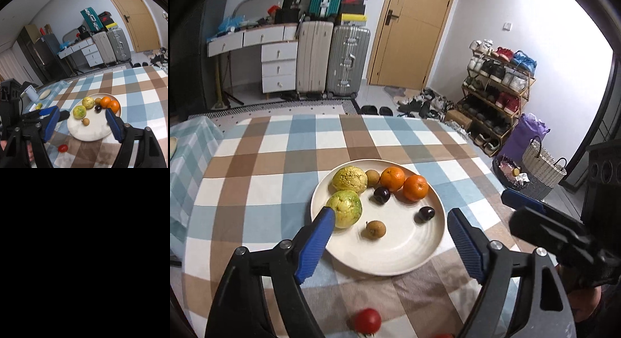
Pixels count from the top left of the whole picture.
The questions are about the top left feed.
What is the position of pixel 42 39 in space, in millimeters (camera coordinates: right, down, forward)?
(-1109, -1227, 1673)

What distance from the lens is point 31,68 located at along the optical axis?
2.56 m

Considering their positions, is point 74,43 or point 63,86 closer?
point 63,86

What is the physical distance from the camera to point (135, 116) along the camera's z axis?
0.19 metres

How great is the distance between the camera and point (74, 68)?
8.040 feet

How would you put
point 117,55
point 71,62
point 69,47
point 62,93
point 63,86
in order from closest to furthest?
point 62,93, point 63,86, point 117,55, point 69,47, point 71,62

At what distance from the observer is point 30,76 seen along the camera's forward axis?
285.1cm

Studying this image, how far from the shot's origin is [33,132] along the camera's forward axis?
0.06 metres

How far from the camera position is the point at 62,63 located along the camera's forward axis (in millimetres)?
2126

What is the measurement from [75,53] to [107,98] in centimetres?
221.6

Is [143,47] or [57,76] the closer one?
[143,47]

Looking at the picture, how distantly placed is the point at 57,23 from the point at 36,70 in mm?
1818

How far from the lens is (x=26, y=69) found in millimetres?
2659

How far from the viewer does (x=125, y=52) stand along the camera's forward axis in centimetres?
139.1

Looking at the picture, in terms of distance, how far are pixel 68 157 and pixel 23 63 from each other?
11.754 feet

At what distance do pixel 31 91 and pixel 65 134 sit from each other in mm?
1009

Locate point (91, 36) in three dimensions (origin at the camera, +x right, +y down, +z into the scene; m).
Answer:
(0.161, -1.048, 1.522)

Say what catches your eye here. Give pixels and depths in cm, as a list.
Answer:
- small plate (45,96): 89.2 cm
- white kettle (31,93): 96.7 cm
